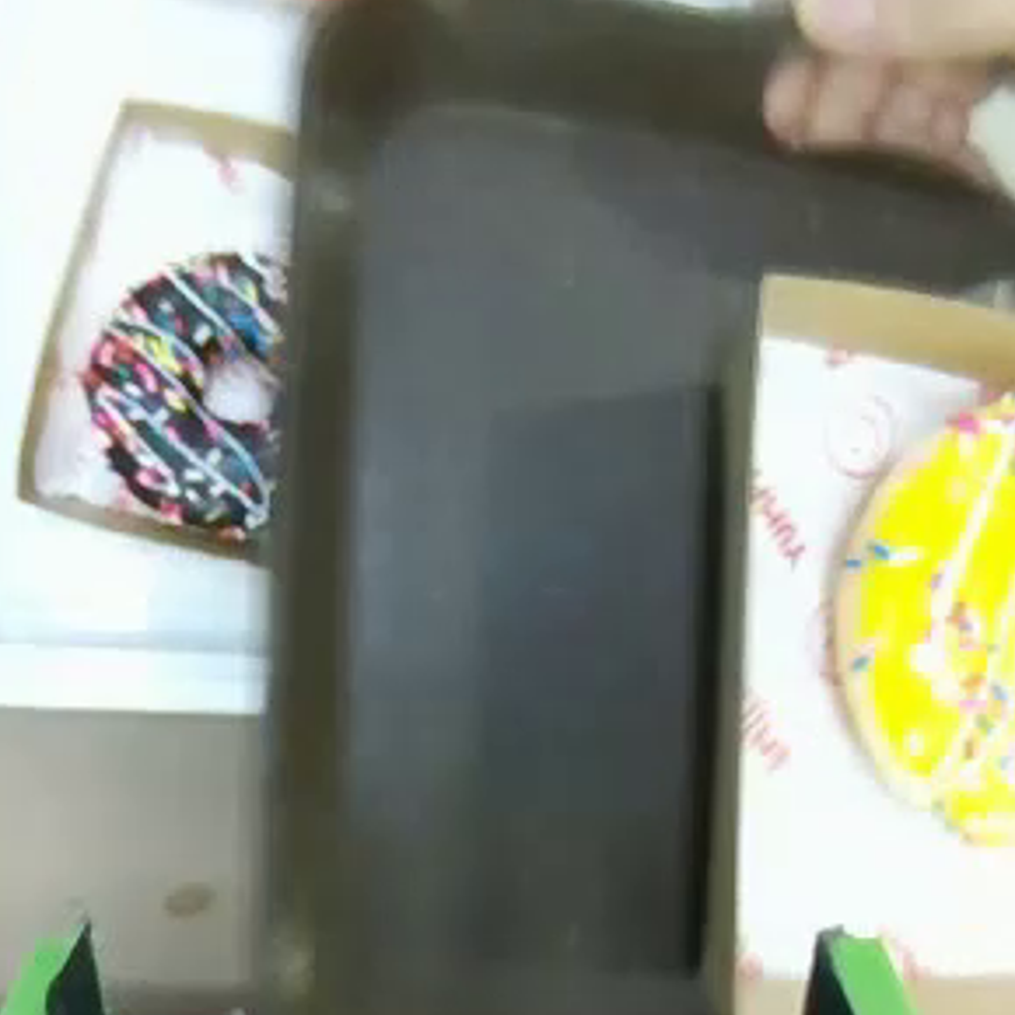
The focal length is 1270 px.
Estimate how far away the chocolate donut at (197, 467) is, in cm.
41.2
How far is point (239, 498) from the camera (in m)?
0.390
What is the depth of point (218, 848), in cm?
42.7
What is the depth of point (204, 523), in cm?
39.3
